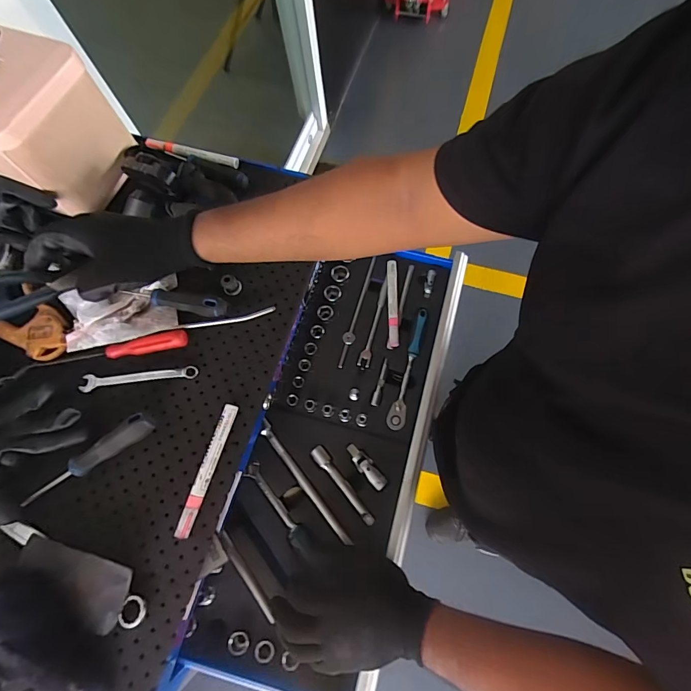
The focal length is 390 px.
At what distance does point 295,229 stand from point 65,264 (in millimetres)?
254

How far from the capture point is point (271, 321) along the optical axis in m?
0.526

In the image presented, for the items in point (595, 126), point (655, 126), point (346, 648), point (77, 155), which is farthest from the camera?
point (77, 155)

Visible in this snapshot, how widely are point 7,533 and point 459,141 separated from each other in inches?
24.06

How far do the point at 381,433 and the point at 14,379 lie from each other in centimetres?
46.0

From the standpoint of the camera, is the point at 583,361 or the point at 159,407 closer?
the point at 583,361

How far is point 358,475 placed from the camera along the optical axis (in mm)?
539

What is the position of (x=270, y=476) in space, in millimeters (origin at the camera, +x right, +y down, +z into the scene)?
(-97, 175, 550)

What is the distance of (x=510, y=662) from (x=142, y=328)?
538 mm

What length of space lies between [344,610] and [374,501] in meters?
0.131

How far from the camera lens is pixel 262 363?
0.512 meters

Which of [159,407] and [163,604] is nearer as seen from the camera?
[163,604]

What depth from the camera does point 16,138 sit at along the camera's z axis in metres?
0.471

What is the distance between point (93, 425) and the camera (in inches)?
19.47

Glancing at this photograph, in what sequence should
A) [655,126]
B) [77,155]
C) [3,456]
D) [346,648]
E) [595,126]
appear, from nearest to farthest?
[655,126] < [595,126] < [346,648] < [3,456] < [77,155]

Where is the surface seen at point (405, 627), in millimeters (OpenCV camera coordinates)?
(64, 288, 409)

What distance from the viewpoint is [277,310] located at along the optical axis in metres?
0.530

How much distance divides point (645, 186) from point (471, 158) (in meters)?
0.145

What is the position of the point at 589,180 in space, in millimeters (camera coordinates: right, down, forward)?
(149, -101, 221)

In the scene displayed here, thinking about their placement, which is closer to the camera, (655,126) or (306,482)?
(655,126)

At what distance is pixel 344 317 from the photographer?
1.993ft

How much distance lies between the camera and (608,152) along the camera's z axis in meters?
0.207

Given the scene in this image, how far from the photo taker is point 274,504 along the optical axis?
0.535m
